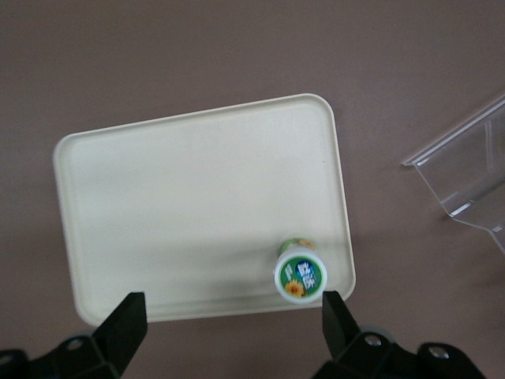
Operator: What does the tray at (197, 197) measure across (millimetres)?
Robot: ~263mm
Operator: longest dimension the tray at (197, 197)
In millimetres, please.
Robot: ~377mm
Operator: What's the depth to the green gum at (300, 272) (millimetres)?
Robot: ~313mm
